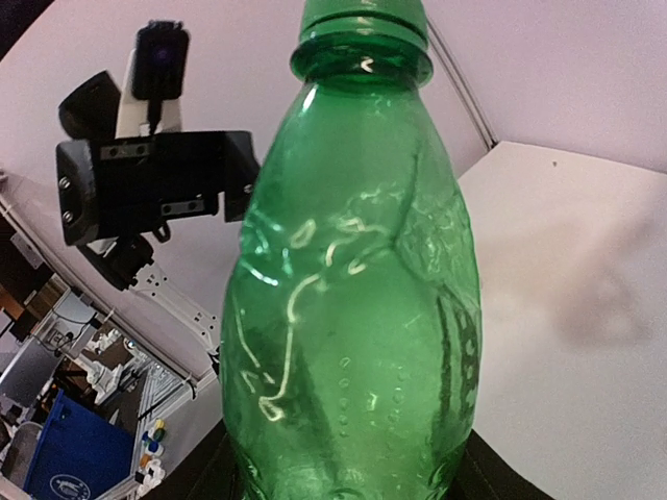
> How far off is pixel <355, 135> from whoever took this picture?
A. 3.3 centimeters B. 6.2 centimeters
B.
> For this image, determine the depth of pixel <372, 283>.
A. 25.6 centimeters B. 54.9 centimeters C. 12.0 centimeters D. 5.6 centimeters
D.
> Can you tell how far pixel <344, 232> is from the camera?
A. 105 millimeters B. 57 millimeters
B.
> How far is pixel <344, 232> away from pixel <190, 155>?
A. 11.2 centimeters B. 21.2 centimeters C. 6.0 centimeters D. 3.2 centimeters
B.
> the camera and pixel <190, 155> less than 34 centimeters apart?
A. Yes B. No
A.
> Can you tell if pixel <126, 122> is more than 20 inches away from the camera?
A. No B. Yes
A.
